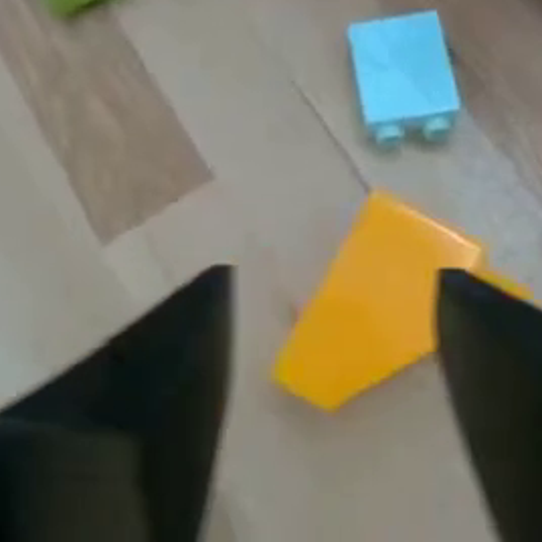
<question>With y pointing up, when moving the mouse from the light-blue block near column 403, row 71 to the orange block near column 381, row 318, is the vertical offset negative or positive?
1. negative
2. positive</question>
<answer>1</answer>
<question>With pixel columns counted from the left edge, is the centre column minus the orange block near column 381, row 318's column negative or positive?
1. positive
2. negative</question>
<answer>2</answer>
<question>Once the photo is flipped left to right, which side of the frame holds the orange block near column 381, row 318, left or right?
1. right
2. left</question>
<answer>2</answer>
